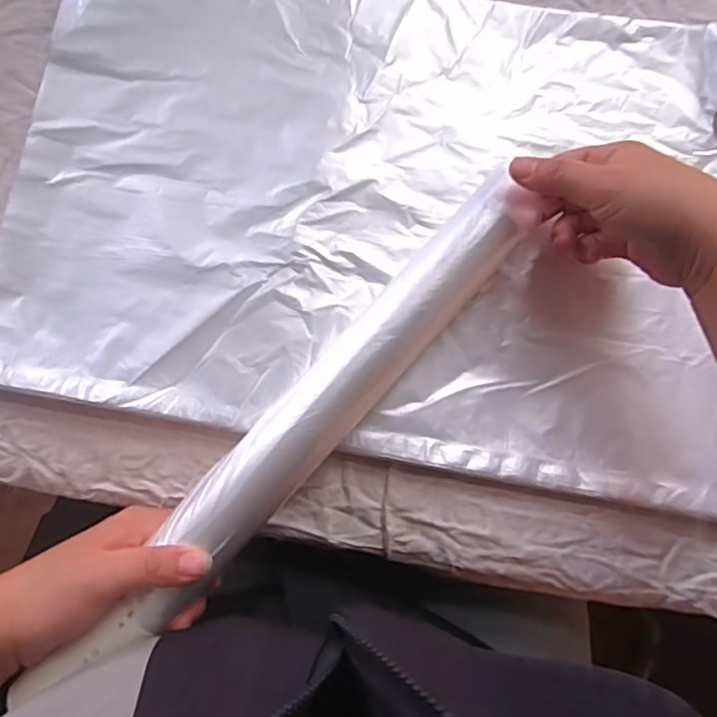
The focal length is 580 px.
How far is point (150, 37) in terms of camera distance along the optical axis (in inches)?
14.56

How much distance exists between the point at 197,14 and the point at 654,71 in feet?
1.009

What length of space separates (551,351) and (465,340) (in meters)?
0.053

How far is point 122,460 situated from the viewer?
35.4cm

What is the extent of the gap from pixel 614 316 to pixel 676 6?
0.232m

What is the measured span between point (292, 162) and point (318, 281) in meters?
0.081

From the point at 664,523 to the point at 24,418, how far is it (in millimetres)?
389

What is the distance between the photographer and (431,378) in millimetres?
354

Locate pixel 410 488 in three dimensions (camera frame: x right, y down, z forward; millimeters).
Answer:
(30, 76, 357)

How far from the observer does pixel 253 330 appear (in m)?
0.349

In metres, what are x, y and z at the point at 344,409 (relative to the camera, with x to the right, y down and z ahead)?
(-0.008, 0.027, 0.319)

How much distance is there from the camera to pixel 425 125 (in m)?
0.373

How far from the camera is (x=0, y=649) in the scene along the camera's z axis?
275 mm

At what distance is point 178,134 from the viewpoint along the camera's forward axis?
0.367 m

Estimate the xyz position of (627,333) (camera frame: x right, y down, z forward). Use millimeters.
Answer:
(163, -17, 365)

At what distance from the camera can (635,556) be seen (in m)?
0.363

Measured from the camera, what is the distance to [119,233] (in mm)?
355

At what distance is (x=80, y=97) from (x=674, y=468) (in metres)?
0.438
